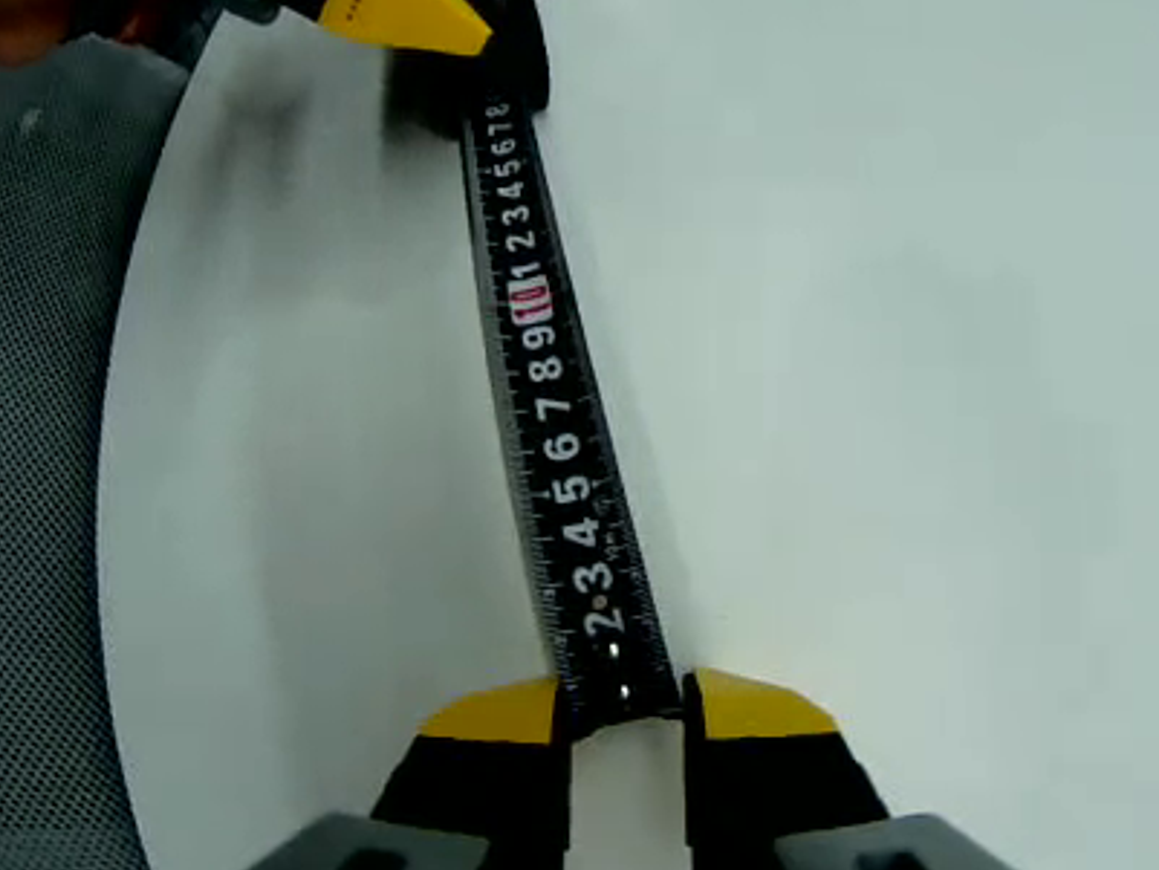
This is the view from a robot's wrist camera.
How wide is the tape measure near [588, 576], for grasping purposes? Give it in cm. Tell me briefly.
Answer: Maybe 2.5 centimeters.
